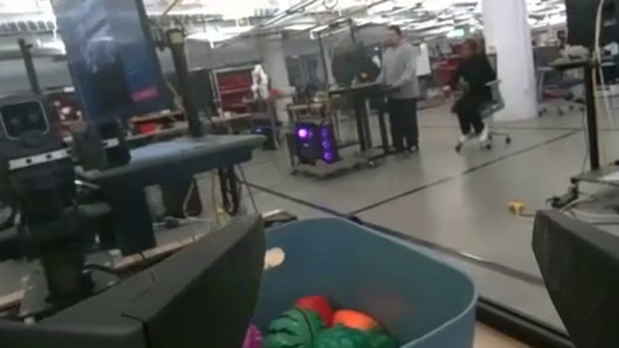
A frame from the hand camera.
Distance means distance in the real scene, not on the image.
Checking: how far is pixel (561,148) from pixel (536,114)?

0.77 m

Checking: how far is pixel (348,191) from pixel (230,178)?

2.58 m

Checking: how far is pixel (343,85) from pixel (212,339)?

4.93 m

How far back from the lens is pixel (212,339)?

0.08 m

